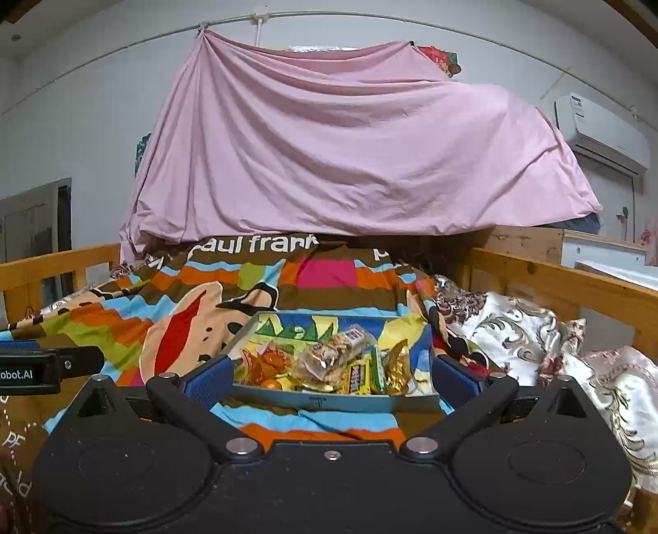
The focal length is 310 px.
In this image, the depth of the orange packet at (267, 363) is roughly 471 mm.
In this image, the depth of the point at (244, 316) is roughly 637 mm.
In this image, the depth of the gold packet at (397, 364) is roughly 427 mm.
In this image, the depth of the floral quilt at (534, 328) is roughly 428 mm.
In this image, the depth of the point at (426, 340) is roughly 509 mm.
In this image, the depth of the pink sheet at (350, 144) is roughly 826 mm.
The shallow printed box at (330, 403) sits 387 mm from the camera.
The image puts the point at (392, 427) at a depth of 330 mm.
